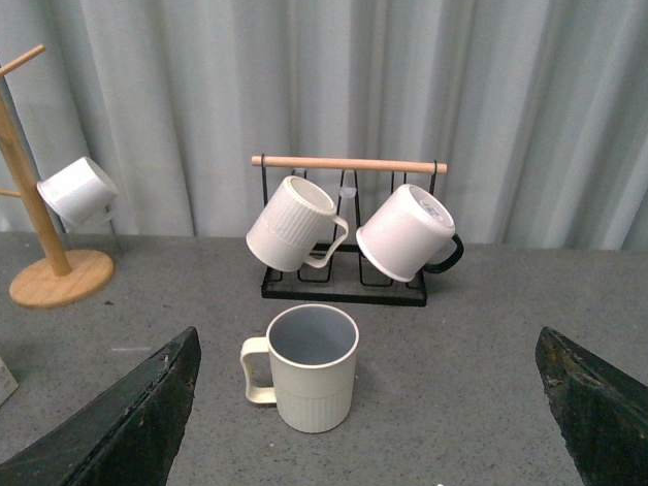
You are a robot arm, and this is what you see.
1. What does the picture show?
A gray surface with a white mug standing on it, more mugs on a black rack with a wooden bar and on a wooden stand, and a gray curtain behind.
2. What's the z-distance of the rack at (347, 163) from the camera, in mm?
532 millimeters
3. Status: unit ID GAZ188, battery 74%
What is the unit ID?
GAZ188
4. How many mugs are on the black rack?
Two
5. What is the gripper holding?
Nothing
